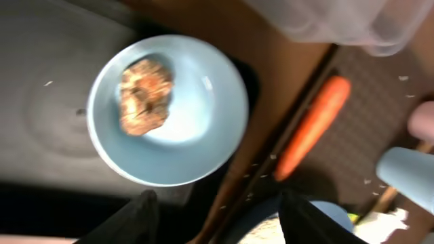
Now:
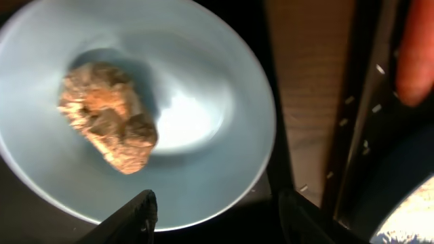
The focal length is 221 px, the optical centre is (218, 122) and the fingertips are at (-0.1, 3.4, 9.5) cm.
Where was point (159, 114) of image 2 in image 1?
[168, 112]
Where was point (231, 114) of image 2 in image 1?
[201, 136]
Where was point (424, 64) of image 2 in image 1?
[289, 162]
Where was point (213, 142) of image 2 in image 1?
[183, 147]
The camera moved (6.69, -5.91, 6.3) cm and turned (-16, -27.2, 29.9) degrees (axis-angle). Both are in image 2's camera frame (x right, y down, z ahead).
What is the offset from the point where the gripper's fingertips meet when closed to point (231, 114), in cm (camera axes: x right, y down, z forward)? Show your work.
In image 1: (201, 136)
Lens distortion: small
Without the rotation = (201, 136) rotated by (16, 27.2, -29.9) degrees = (300, 52)
Disparity in x = 300 − 231 = 69 px
Pixels from centre = 300 − 218 = 82 px
Depth = (focal length × move right − pixels from centre × move ahead) / disparity = (221 × 6.69 − 82 × 6.3) / 69 = (1478.49 − 516.6) / 69 = 961.89 / 69 = 13.9 cm
Right of the camera = (x − centre x) × depth / focal length = (231 − 218) × 13.9 / 221 = 0.8 cm
Down from the camera = (y − centre y) × depth / focal length = (114 − 122) × 13.9 / 221 = -0.5 cm
Offset = (right, down, depth) − fingertips = (0.8, -0.5, 13.9) − (-0.1, 3.4, 9.5) = (0.9, -3.9, 4.4) cm
Between the fingers? no
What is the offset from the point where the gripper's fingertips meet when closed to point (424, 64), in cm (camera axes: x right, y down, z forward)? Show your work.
In image 1: (289, 162)
Lens distortion: small
Without the rotation = (289, 162) rotated by (16, 27.2, -29.9) degrees = (434, 14)
Disparity in y = 14 − 64 = -50 px
Pixels from centre = 14 − 122 = -108 px
Depth = (focal length × move down − pixels from centre × move ahead) / disparity = (221 × (-5.91) − (-108) × 6.3) / (-50) = (-1306.11 − (-680.4)) / (-50) = -625.71 / (-50) = 12.5 cm
Right of the camera ≈ 11.8 cm
Down from the camera ≈ -3.3 cm
Offset = (right, down, depth) − fingertips = (11.8, -3.3, 12.5) − (-0.1, 3.4, 9.5) = (11.9, -6.7, 3.0) cm
Between the fingers? no
